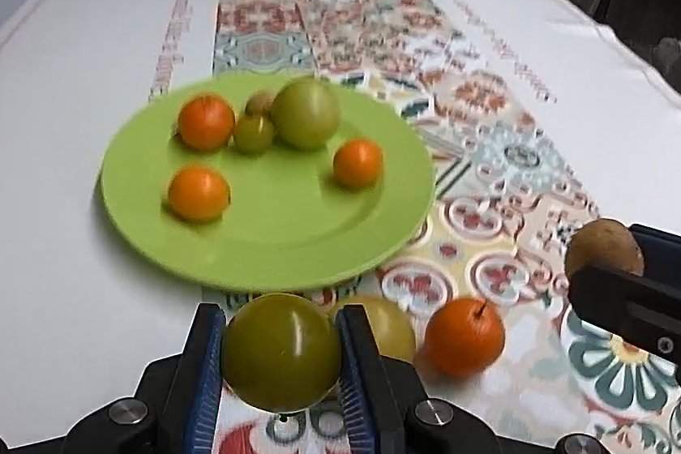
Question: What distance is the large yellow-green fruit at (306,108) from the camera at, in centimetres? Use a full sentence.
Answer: The large yellow-green fruit at (306,108) lies at roughly 33.5 centimetres from the camera.

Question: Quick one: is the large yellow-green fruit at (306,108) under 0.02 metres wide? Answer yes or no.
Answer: no

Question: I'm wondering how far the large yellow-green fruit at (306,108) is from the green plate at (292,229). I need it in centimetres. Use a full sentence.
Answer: Going straight from the green plate at (292,229) to the large yellow-green fruit at (306,108) covers 8.6 centimetres.

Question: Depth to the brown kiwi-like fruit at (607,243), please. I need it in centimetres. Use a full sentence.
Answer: The estimated depth of the brown kiwi-like fruit at (607,243) from the camera is 13.2 centimetres.

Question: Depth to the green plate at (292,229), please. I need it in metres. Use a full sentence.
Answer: From where the picture was taken, the green plate at (292,229) is about 0.303 metres away.

